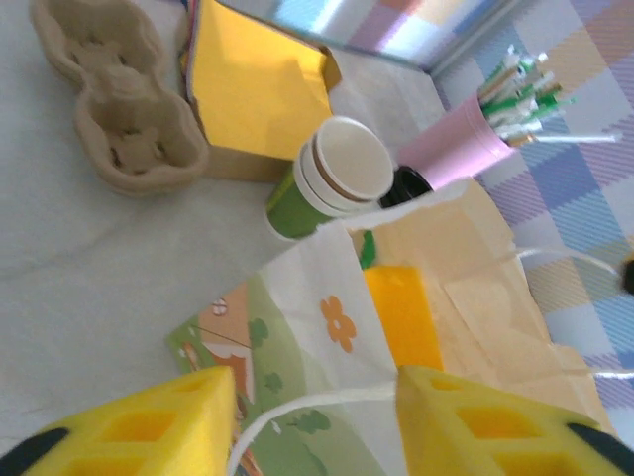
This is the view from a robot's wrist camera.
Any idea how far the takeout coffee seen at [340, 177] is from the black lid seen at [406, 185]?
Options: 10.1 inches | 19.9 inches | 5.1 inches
10.1 inches
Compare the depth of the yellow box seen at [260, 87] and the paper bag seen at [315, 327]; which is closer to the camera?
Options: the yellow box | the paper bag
the paper bag
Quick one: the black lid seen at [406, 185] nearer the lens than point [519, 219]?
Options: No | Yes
Yes
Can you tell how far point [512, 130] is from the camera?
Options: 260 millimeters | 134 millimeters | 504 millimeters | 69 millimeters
504 millimeters
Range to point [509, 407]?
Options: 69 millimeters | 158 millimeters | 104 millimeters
69 millimeters
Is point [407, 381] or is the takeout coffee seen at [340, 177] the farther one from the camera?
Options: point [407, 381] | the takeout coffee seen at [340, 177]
the takeout coffee seen at [340, 177]
